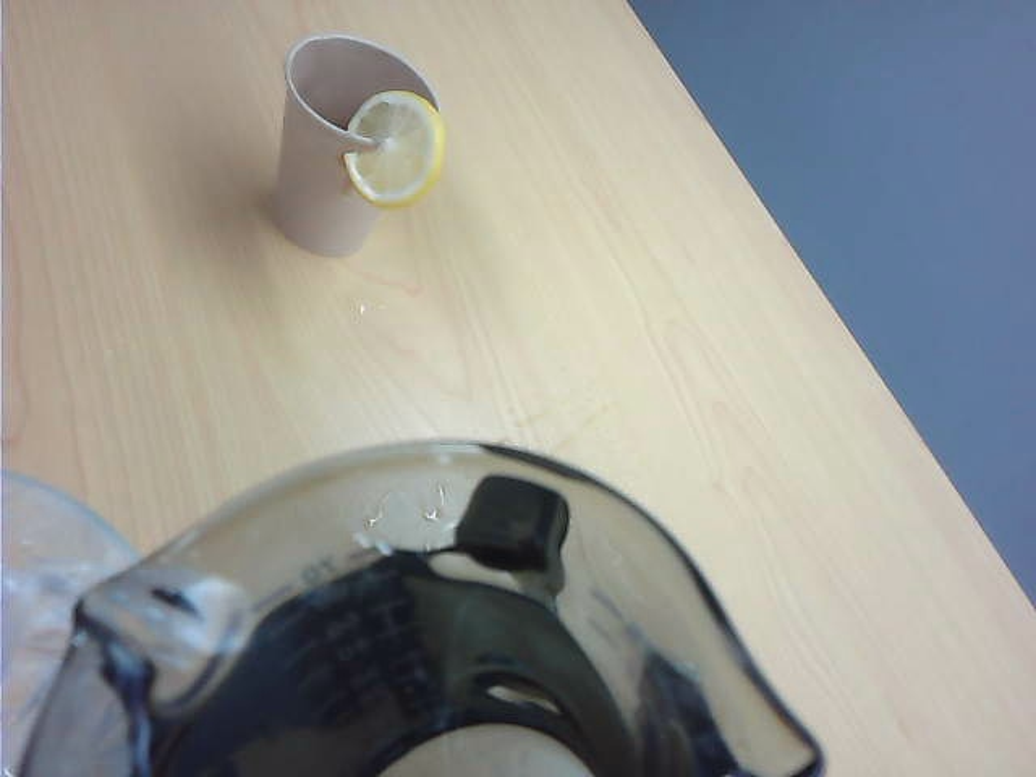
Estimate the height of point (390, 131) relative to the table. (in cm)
10.1

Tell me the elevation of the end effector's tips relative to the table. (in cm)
22.3

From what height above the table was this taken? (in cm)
31.7

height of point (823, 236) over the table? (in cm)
2.6

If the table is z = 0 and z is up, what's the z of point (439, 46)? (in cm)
0.0

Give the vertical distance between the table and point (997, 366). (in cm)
7.7

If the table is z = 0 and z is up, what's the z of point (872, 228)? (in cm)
6.2

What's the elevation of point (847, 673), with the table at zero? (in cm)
0.0

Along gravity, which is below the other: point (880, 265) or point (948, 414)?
point (948, 414)

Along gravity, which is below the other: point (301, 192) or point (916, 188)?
point (301, 192)

